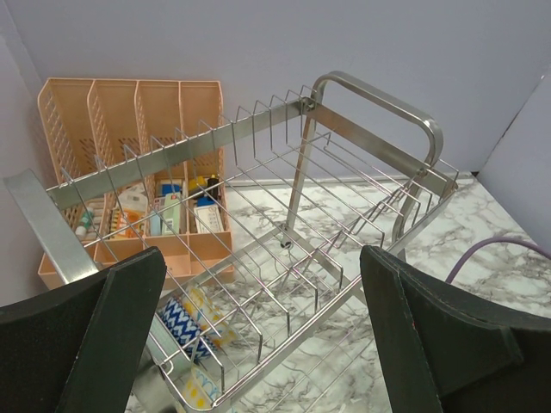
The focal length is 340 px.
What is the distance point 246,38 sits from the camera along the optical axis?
0.669 meters

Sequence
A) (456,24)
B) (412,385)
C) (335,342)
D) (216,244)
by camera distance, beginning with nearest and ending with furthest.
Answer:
(412,385), (335,342), (216,244), (456,24)

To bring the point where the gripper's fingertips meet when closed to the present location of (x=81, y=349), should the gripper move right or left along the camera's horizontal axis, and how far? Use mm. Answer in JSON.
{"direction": "left", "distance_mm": 44}

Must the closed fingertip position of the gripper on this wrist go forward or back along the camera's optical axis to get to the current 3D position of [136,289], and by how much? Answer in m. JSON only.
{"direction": "back", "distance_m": 0.030}

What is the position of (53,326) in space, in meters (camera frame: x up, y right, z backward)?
(-0.026, -0.051, -0.076)

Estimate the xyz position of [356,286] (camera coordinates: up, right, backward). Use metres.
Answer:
(-0.063, 0.065, -0.281)

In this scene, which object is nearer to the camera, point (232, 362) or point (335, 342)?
point (232, 362)

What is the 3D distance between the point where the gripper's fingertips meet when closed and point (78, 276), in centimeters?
12.7

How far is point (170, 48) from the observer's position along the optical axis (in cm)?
65.6

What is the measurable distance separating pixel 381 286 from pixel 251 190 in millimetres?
794

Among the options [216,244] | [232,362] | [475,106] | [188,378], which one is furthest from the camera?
[475,106]

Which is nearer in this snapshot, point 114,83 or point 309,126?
point 309,126

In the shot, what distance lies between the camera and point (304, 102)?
0.509 meters

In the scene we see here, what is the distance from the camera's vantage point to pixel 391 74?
0.789m

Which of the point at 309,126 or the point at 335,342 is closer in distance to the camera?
the point at 309,126

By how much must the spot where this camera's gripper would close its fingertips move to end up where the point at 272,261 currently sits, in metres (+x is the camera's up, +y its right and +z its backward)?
(-0.091, -0.006, -0.588)

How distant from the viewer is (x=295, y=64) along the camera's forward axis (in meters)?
0.729

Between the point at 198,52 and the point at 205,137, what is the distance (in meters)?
0.358

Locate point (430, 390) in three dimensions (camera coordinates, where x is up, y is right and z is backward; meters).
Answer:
(-0.044, 0.038, -0.083)

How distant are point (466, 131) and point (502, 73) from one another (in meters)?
0.169

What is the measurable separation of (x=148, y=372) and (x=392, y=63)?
787 mm

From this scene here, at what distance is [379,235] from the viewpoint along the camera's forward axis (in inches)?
32.67

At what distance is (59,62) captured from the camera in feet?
2.083

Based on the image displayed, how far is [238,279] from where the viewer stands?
27.42 inches

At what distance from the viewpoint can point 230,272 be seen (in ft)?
2.177

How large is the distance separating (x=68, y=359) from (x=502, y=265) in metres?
0.940

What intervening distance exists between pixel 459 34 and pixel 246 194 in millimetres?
618
